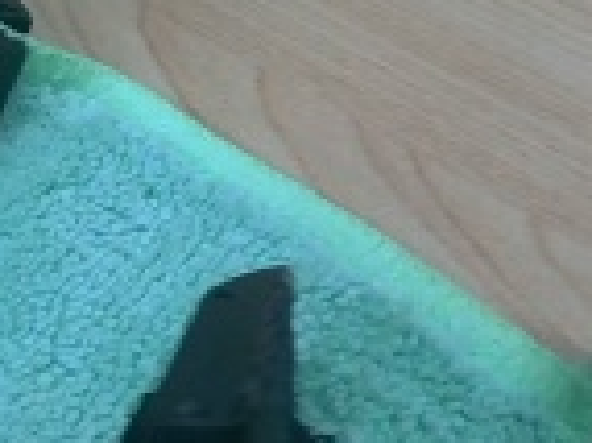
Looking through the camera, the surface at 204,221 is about 116 millimetres away.
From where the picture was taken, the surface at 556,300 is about 117 millimetres away.
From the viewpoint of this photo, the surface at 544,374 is 93 millimetres away.
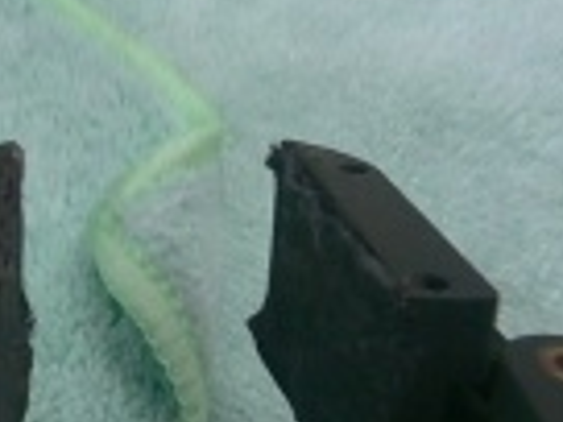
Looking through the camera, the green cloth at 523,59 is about 185 millimetres away.
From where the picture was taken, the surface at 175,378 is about 138 millimetres away.
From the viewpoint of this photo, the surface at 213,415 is 140 millimetres away.
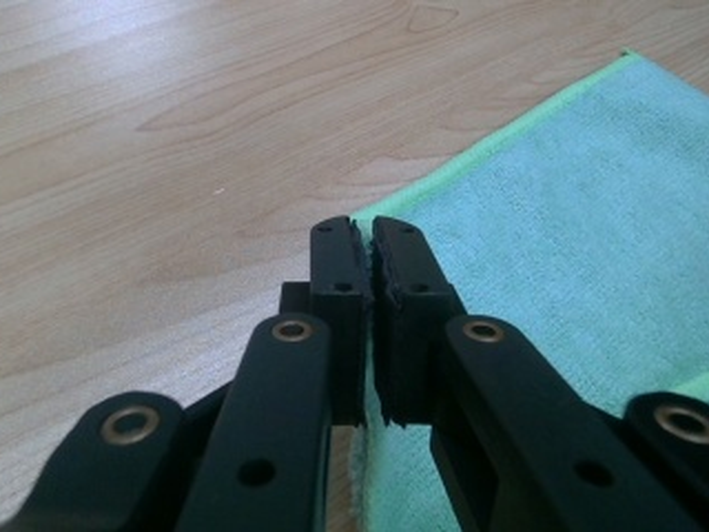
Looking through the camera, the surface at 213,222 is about 153 millimetres away.
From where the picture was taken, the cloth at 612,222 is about 186 millimetres away.
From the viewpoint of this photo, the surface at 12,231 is 139 millimetres away.
